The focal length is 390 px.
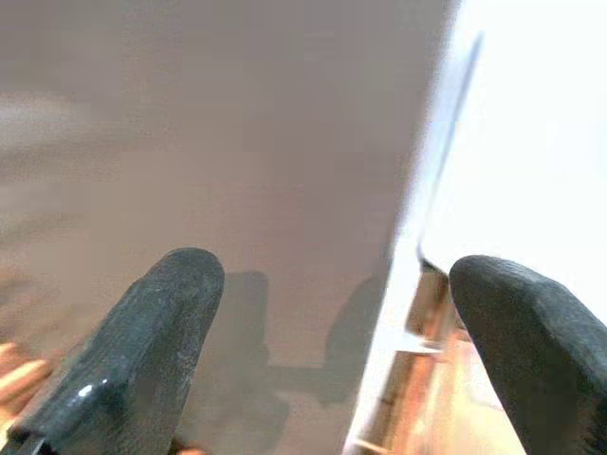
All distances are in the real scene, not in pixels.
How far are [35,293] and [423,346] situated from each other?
0.36 metres

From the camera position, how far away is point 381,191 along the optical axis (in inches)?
6.02

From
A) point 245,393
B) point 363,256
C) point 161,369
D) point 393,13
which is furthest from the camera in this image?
point 245,393

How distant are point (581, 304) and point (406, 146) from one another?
0.279 ft

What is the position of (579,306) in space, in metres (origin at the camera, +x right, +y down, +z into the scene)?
(0.048, 0.013, 0.067)

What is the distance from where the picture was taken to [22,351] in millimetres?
327

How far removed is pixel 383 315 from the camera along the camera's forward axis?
18.3 centimetres

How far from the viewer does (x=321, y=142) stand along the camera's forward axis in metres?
0.15

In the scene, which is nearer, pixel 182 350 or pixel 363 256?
pixel 182 350

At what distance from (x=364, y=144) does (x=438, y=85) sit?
3.2 cm

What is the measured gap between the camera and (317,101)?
0.14m

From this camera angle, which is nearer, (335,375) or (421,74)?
(421,74)

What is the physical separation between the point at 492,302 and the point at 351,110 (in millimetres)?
86

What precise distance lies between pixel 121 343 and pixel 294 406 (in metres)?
0.19

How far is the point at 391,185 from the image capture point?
15.0cm

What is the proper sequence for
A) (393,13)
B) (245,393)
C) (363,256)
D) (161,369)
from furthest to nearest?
1. (245,393)
2. (363,256)
3. (393,13)
4. (161,369)

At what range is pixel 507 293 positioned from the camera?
7.8 cm

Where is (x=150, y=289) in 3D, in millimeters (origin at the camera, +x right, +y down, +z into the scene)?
(-28, 11, 72)

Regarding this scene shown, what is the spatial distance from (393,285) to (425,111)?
0.08 metres

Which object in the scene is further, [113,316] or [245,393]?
[245,393]

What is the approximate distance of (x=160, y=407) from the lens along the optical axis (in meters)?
0.07

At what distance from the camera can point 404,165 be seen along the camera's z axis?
14.4 centimetres

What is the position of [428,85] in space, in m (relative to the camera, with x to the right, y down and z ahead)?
(0.041, -0.048, 0.129)
